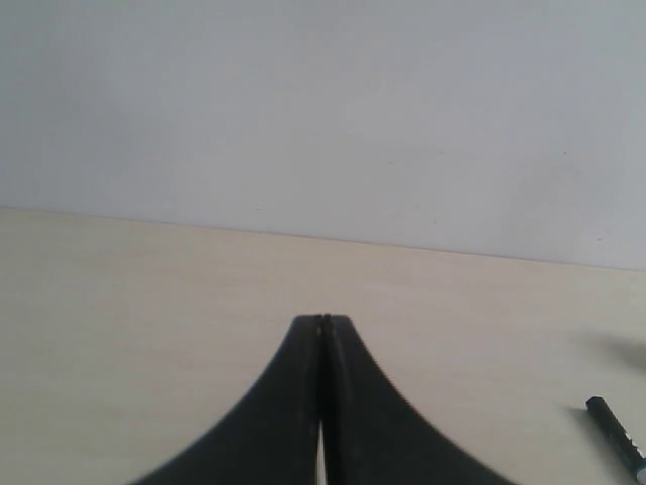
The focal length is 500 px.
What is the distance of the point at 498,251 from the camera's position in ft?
2.401

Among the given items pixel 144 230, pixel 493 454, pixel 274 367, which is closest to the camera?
pixel 274 367

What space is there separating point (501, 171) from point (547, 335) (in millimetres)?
238

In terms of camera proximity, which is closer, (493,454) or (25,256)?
(493,454)

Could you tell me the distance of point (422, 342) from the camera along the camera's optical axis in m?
0.498

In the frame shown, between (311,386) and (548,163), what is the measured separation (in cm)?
67.4

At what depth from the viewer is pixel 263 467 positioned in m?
0.061

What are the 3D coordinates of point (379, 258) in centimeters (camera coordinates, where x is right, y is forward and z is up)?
(7.7, 66.4, -5.1)

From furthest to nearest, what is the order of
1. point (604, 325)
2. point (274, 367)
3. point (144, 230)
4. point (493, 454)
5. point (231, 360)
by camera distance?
point (144, 230) → point (604, 325) → point (231, 360) → point (493, 454) → point (274, 367)

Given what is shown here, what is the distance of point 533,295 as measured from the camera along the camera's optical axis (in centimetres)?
61.2

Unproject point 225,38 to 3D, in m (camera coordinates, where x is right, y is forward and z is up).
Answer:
(-0.112, 0.585, 0.212)

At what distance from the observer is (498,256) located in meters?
0.736

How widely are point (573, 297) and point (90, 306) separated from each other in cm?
55.5

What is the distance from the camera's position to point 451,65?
0.611 meters

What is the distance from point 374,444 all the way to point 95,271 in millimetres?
550

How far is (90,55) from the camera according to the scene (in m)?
0.585

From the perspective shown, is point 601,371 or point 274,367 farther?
point 601,371

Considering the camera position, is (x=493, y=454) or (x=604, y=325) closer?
(x=493, y=454)

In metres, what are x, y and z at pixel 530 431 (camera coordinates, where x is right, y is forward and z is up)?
(0.167, 0.402, -0.169)

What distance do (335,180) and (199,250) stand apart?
0.200 meters

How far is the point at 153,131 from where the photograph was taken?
629mm

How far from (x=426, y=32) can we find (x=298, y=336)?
564 mm

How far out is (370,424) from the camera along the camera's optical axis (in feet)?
0.239
